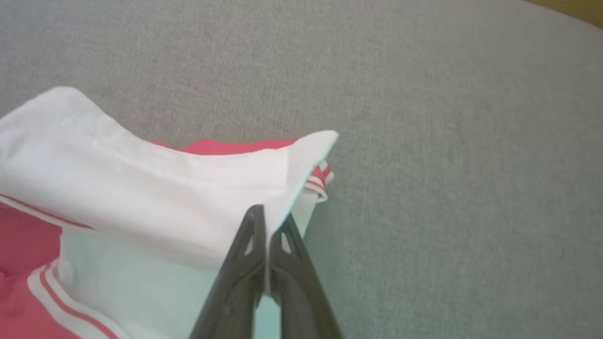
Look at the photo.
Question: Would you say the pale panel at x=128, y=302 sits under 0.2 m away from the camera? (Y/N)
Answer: Y

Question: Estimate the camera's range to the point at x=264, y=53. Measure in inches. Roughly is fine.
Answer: 9 in

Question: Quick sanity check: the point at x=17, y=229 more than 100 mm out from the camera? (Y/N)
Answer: Y

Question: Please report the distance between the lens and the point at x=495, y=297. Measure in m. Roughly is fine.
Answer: 0.20 m

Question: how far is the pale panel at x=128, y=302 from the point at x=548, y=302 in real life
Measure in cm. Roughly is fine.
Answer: 24 cm

